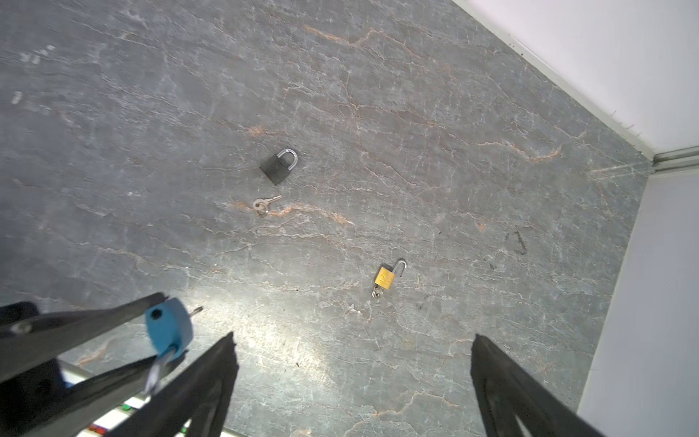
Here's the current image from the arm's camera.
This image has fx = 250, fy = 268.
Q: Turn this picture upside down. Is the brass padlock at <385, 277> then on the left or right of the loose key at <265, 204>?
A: left
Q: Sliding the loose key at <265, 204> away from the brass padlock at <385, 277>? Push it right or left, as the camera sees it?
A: left
